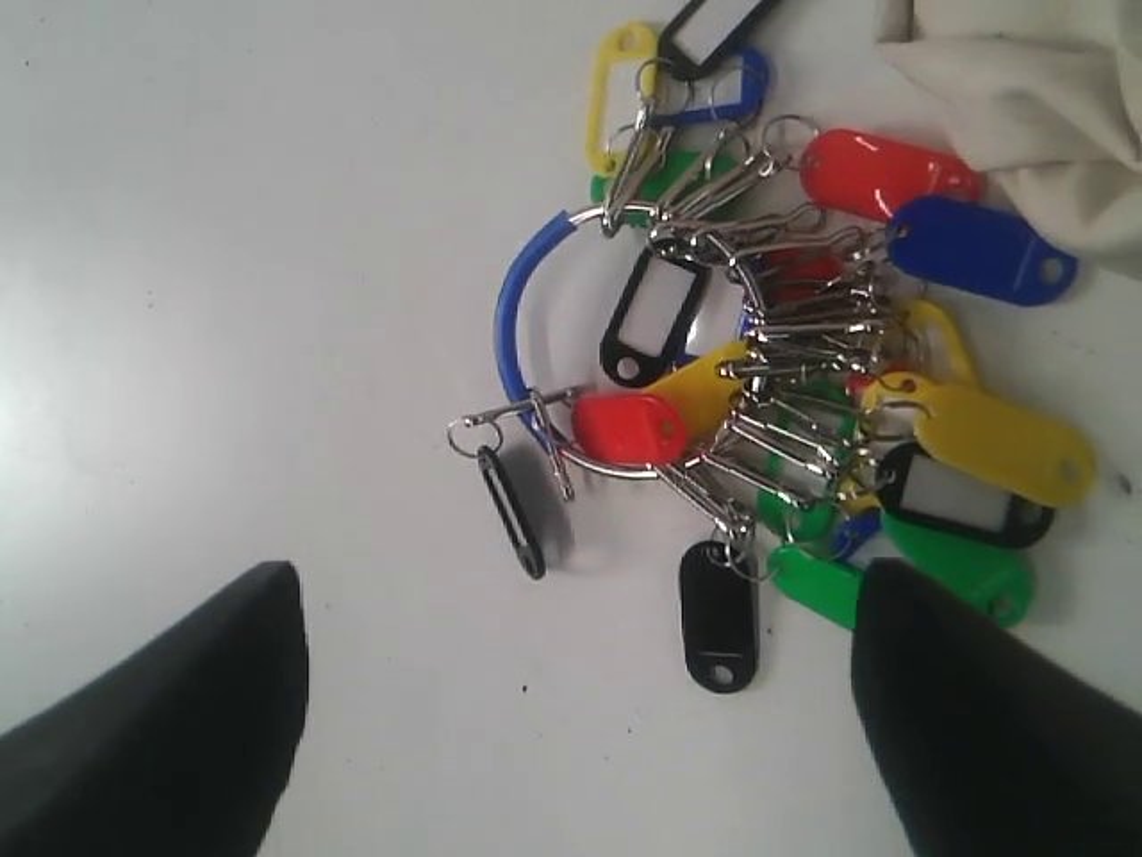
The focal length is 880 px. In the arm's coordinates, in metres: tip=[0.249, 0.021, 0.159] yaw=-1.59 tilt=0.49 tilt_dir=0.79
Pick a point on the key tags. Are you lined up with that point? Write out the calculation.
Key tags: pixel (786, 395)
Where the gripper would land: (750, 488)
Offset right in the image: about 0.009 m
Offset up in the image: about 0.027 m
Image right, in the arm's axes = (cos(yaw), sin(yaw)) = (cos(-1.59), sin(-1.59)) = (-0.019, -1.000)
Image up, in the arm's axes = (-sin(yaw), cos(yaw)) = (1.000, -0.019)
Move = offset right * image right + offset up * image up = 0.009 * (-0.019, -1.000) + 0.027 * (1.000, -0.019) = (0.027, -0.010) m
Target = tip + move = (0.249, 0.021) + (0.027, -0.010) = (0.276, 0.011) m
Length of the move = sqrt(0.027^2 + (-0.010)^2) = 0.029 m
Lined up (within 0.02 m)? 0.029 >= 0.02, so no
